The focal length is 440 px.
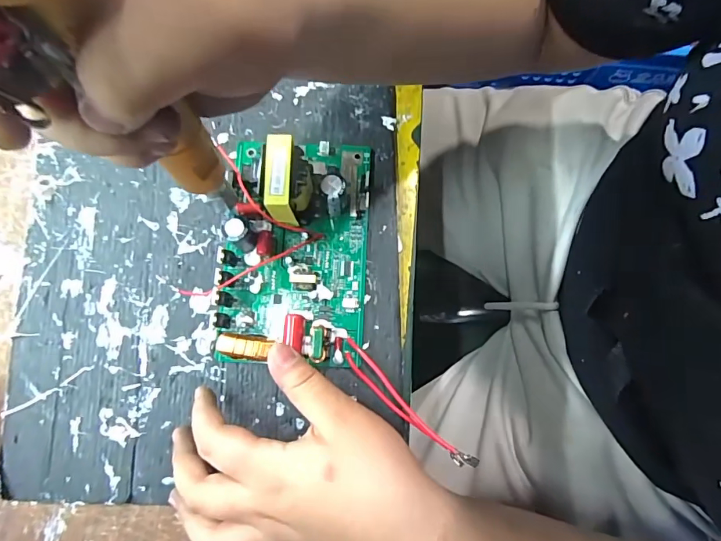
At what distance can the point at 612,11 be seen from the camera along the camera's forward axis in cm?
23.8

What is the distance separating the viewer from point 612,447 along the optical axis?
1.222 ft

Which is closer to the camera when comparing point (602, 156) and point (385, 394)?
point (385, 394)

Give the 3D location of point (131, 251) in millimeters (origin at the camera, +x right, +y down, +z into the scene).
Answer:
(-157, -13, 300)

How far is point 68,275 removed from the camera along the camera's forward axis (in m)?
0.297

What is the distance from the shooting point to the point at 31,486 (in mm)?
271

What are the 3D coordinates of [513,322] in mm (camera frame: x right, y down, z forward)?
(160, 54, 458)

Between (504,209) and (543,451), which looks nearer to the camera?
(543,451)

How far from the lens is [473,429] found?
1.450 ft

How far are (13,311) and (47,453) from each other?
0.095m

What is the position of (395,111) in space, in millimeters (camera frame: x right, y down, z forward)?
(25, -114, 315)

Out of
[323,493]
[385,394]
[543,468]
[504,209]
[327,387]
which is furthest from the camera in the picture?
[504,209]

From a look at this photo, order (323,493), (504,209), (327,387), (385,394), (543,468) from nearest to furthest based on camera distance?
(323,493)
(327,387)
(385,394)
(543,468)
(504,209)

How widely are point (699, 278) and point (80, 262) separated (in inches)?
14.78

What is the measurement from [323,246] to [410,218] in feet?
0.211

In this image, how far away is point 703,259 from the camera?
22.9cm

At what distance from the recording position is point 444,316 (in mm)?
942

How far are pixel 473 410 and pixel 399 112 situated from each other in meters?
0.305

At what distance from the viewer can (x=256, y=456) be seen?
0.225 meters

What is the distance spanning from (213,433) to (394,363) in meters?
0.116

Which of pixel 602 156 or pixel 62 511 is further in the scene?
pixel 602 156

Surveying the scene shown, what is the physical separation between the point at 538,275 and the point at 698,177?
0.677ft

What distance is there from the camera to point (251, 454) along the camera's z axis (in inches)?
8.87
